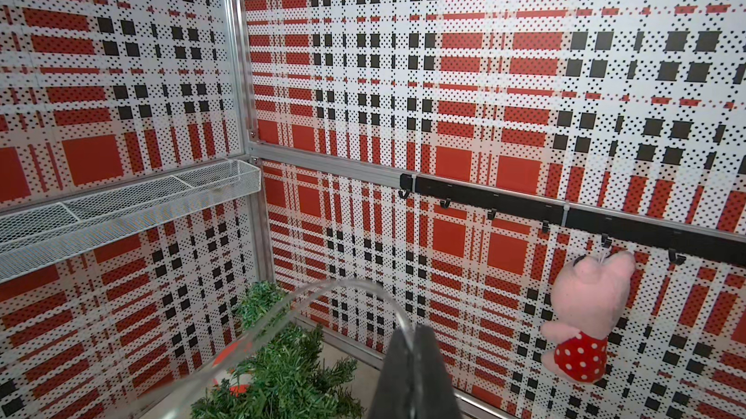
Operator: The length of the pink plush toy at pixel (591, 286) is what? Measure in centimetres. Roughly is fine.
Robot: Approx. 18cm.
